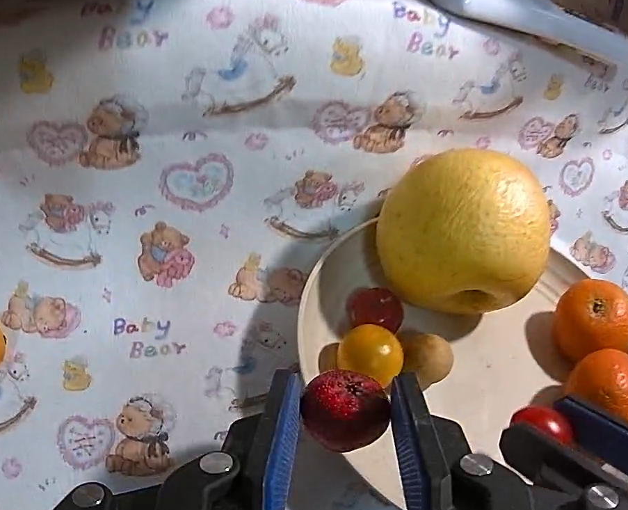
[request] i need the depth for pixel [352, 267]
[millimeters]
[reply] Approximately 223 millimeters.
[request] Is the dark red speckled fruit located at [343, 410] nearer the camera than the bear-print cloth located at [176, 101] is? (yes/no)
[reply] Yes.
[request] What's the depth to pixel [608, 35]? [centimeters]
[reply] Approximately 18.2 centimeters.
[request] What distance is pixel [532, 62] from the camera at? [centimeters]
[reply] Approximately 19.7 centimeters.
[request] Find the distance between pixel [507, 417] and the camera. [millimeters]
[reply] Approximately 181 millimeters.
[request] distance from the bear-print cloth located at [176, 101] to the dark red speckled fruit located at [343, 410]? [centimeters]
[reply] Approximately 13.7 centimeters.
